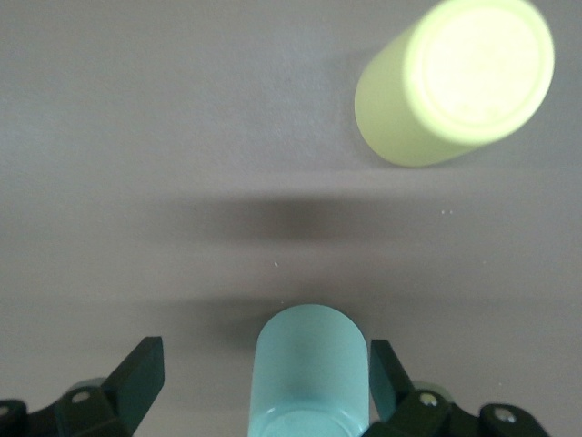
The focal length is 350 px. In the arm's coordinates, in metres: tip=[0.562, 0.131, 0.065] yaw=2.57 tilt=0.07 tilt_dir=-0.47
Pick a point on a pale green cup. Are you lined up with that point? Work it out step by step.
Pale green cup: at (309, 369)
Going straight down, the gripper lands at: (283, 296)
Offset right in the picture ≈ 0.018 m
Offset up in the picture ≈ -0.017 m
Picture right, in the arm's axes = (cos(yaw), sin(yaw)) = (cos(2.57), sin(2.57)) = (-0.841, 0.541)
Picture up, in the arm's axes = (-sin(yaw), cos(yaw)) = (-0.541, -0.841)
Move = offset right * picture right + offset up * picture up = 0.018 * (-0.841, 0.541) + (-0.017) * (-0.541, -0.841) = (-0.006, 0.024) m
Goal = tip + move = (0.562, 0.131) + (-0.006, 0.024) = (0.556, 0.155) m
Distance to move = sqrt((-0.006)^2 + 0.024^2) = 0.025 m
Lined up (within 0.02 m)? 0.025 >= 0.02, so no
